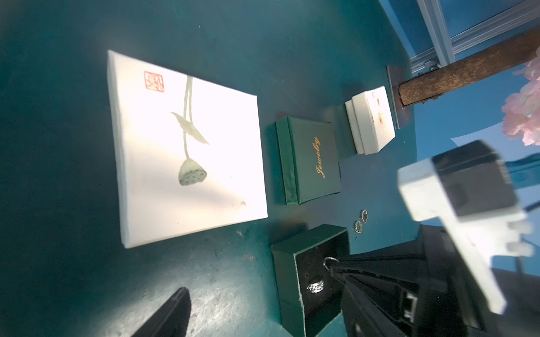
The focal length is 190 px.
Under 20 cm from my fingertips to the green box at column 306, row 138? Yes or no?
Yes
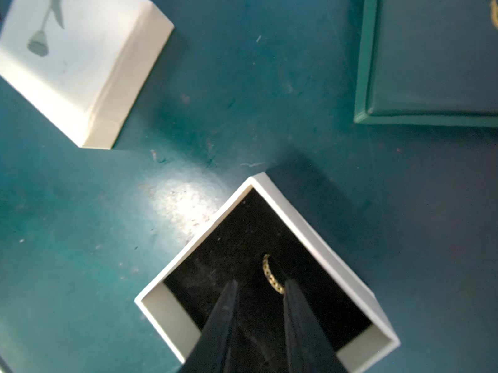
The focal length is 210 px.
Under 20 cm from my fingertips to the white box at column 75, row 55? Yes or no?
Yes
